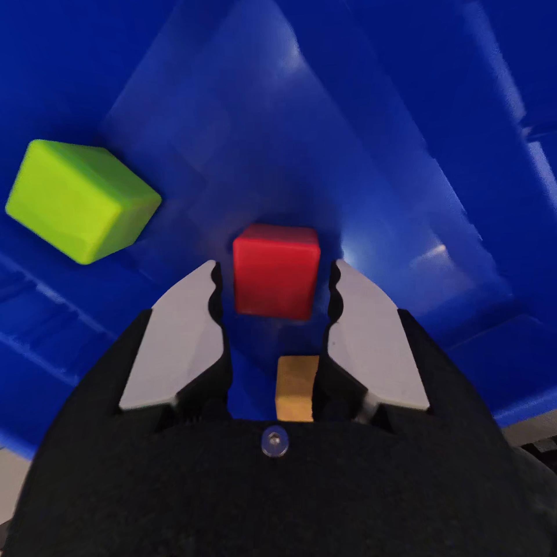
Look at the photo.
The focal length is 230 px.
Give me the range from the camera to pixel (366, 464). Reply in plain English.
In camera coordinates, pixel (366, 464) has a depth of 4.6 centimetres.
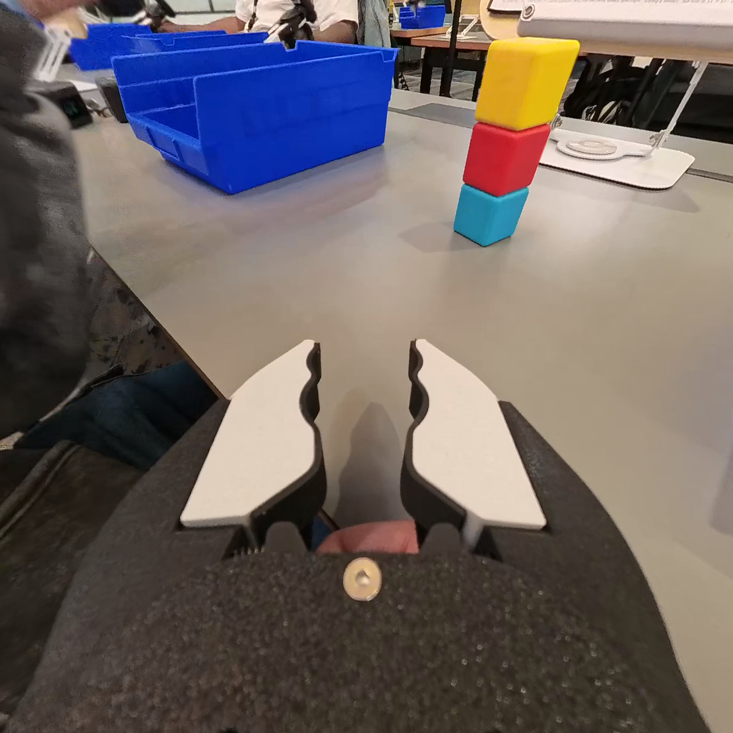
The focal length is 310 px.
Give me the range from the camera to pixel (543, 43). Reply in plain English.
In camera coordinates, pixel (543, 43) has a depth of 18.6 centimetres.
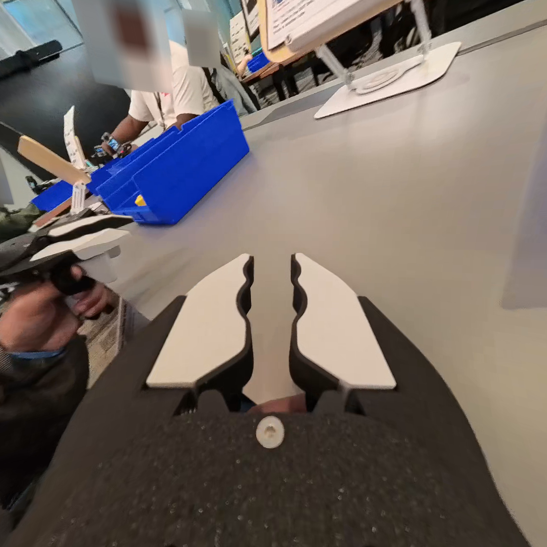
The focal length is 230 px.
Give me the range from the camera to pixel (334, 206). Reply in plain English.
In camera coordinates, pixel (334, 206) has a depth of 25.2 centimetres.
